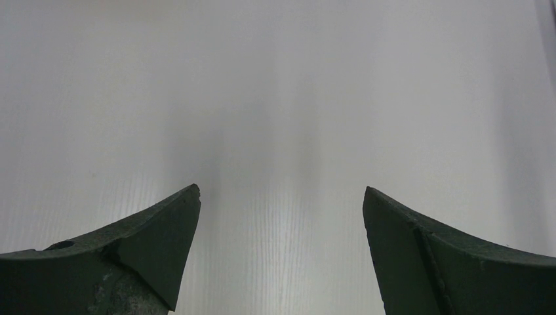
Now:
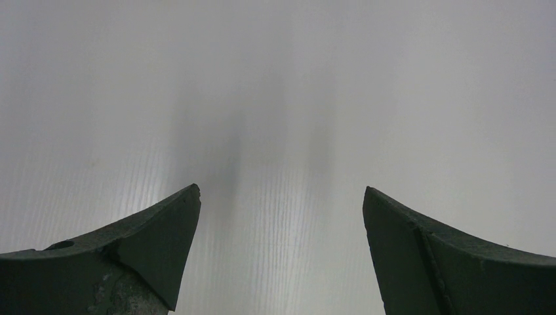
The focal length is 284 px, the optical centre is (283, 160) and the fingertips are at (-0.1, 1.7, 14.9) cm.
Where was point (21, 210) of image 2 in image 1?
[26, 220]
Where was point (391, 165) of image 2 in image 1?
[377, 166]
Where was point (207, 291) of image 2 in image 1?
[205, 288]
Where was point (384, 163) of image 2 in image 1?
[370, 164]
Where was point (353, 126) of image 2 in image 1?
[338, 131]
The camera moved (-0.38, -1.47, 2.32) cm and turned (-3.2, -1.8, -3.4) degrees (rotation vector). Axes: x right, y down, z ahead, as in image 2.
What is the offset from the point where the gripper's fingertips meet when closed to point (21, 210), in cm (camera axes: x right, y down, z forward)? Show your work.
Same point in image 1: (26, 220)
Lens distortion: small
With the camera's turn undone = (26, 220) rotated by (3.2, 1.8, 3.4) degrees = (41, 188)
Shift in y = 188 − 210 = -22 px
Pixels from centre = 188 − 160 = 28 px
Depth = (focal length × move down − pixels from centre × move ahead) ÷ shift = (284 × (-1.47) − 28 × 2.32) ÷ (-22) = (-417.48 − 64.96) ÷ (-22) = -482.44 ÷ (-22) = 21.9 cm
Right of the camera ≈ -20.5 cm
Down from the camera ≈ 4.0 cm
Offset = (right, down, depth) − fingertips = (-20.5, 4.0, 21.9) − (-0.1, 1.7, 14.9) = (-20.4, 2.3, 7.0) cm
Between the fingers? no
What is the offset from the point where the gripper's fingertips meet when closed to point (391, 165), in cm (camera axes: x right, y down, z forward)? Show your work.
Same point in image 1: (377, 166)
Lens distortion: small
With the camera's turn undone = (377, 166) rotated by (3.2, 1.8, 3.4) degrees = (387, 156)
Shift in y = 156 − 165 = -9 px, too small to triangulate
Estimated depth ≈ 31.8 cm
Right of the camera = (x − centre x) × depth ÷ focal length = (391 − 283) × 31.8 ÷ 284 = 12.1 cm
Down from the camera = (y − centre y) × depth ÷ focal length = (165 − 160) × 31.8 ÷ 284 = 0.6 cm
Offset = (right, down, depth) − fingertips = (12.1, 0.6, 31.8) − (-0.1, 1.7, 14.9) = (12.2, -1.1, 16.9) cm
Between the fingers? no
